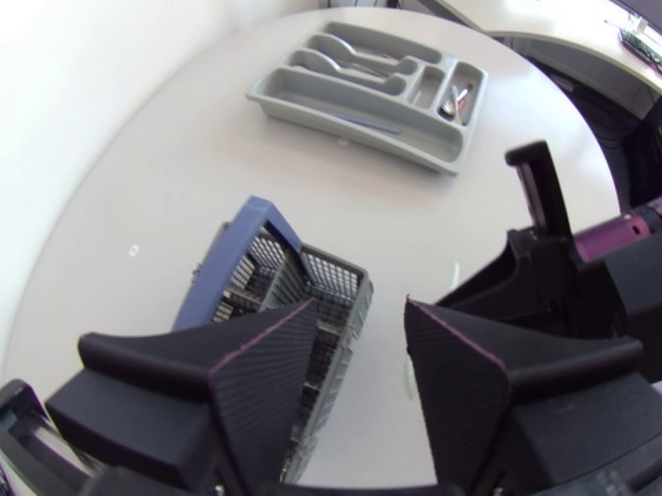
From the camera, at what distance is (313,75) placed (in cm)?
45.7

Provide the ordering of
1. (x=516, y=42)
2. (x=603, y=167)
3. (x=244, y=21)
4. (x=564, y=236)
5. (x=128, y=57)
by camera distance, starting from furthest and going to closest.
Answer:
(x=516, y=42) → (x=244, y=21) → (x=128, y=57) → (x=603, y=167) → (x=564, y=236)

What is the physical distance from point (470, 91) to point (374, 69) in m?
0.190

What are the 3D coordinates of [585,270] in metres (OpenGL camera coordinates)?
(0.112, -0.013, -0.105)

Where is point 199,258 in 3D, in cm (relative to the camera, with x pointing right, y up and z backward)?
(-18.5, -1.7, -41.2)

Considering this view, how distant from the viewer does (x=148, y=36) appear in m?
0.486

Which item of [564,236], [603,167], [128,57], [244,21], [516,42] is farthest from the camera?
[516,42]

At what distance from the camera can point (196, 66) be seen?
23.70 inches

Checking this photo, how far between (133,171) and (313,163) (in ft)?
1.151

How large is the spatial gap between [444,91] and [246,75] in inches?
15.73

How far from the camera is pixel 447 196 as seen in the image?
0.415 metres

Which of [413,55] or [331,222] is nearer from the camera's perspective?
[331,222]

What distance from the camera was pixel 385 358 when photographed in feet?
1.127

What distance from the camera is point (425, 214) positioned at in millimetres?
408

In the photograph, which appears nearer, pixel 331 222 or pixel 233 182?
pixel 331 222

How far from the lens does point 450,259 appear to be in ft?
1.247

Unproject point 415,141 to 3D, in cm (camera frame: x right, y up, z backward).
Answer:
(13.1, 16.6, -45.5)

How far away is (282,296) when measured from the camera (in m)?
0.290

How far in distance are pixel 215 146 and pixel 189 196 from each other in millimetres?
100

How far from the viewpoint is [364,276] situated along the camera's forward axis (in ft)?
0.859

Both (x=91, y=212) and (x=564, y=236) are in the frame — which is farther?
(x=91, y=212)

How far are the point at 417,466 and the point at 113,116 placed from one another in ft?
2.684

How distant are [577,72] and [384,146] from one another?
6.482 feet
